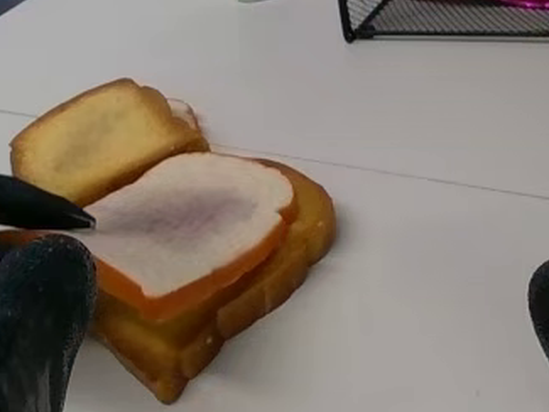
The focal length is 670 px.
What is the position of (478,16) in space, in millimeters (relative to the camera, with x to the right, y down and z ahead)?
(147, -136, 493)

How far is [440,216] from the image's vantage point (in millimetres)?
339

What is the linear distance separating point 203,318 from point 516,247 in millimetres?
147

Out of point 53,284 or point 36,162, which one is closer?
point 53,284

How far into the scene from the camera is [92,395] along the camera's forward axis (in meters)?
0.29

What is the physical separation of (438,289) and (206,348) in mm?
107

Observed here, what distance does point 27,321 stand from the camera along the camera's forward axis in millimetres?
76

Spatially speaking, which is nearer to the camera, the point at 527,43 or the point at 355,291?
the point at 355,291

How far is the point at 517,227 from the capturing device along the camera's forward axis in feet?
1.05

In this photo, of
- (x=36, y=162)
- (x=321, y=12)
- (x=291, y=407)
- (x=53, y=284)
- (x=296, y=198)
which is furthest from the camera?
(x=321, y=12)

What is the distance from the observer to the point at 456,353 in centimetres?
27.1

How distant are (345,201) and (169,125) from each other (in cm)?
11.8

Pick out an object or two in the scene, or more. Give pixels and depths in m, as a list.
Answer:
- toasted slice (218, 286): 0.287 m

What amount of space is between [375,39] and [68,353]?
0.45 m

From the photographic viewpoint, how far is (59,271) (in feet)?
0.29

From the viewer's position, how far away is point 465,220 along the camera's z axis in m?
0.33

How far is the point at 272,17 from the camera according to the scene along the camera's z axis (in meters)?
0.58

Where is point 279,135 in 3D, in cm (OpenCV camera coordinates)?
(0.3, -4.4, 43.2)
